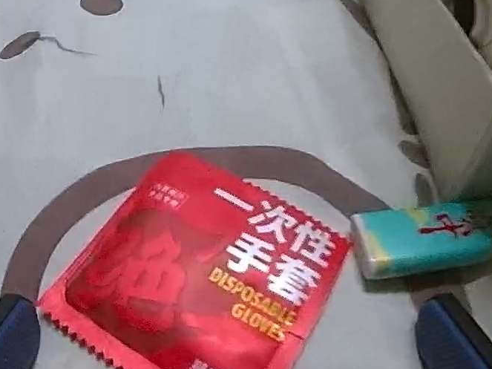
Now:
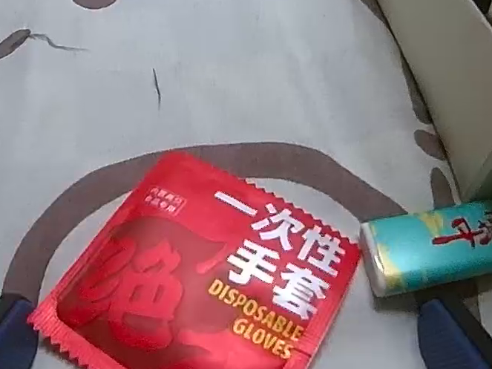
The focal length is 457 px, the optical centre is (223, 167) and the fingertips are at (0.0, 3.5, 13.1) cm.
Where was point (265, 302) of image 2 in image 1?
[261, 289]
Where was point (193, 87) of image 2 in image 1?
[194, 93]
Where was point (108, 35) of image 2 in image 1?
[114, 41]
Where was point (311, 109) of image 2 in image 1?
[304, 115]
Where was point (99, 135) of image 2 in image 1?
[103, 135]
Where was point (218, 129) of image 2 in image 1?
[217, 132]
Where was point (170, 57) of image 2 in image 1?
[172, 64]
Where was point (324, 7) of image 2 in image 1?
[319, 21]
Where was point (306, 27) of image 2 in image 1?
[301, 39]
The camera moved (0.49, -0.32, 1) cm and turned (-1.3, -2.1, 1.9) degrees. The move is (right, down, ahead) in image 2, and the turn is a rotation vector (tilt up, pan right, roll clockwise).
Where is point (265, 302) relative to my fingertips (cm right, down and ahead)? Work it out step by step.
Same point in image 1: (261, 289)
Lens distortion: small
Corrected for the turn = (261, 289) rotated by (1.3, 2.1, -1.9) degrees = (282, 277)
Disparity in y = 277 − 302 = -25 px
Pixels from centre = 277 − 167 = 110 px
Depth = (focal length × move down − pixels from centre × move ahead) ÷ disparity = (457 × (-0.32) − 110 × 1) ÷ (-25) = (-146.24 − 110) ÷ (-25) = -256.24 ÷ (-25) = 10.2 cm
Right of the camera = (x − centre x) × depth ÷ focal length = (265 − 223) × 10.2 ÷ 457 = 0.9 cm
Down from the camera = (y − centre y) × depth ÷ focal length = (302 − 167) × 10.2 ÷ 457 = 3.0 cm
Offset = (right, down, depth) − fingertips = (0.9, 3.0, 10.2) − (0.0, 3.5, 13.1) = (0.9, -0.5, -2.9) cm
If I closed now, would that point be between the fingertips? maybe
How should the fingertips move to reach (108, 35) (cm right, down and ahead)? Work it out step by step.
Same point in image 1: (114, 41)
Lens distortion: small
Corrected for the turn = (114, 41) rotated by (1.3, 2.1, -1.9) degrees = (127, 34)
Disparity in x = 127 − 108 = 19 px
Pixels from centre = 127 − 223 = -96 px
Depth = (focal length × move right − pixels from centre × move ahead) ÷ disparity = (457 × 0.49 − (-96) × 1) ÷ 19 = (223.93 − (-96)) ÷ 19 = 319.93 ÷ 19 = 16.8 cm
Right of the camera ≈ -4.5 cm
Down from the camera ≈ -5.1 cm
Offset = (right, down, depth) − fingertips = (-4.5, -5.1, 16.8) − (0.0, 3.5, 13.1) = (-4.5, -8.6, 3.7) cm
If I closed now, would that point be between the fingertips? no
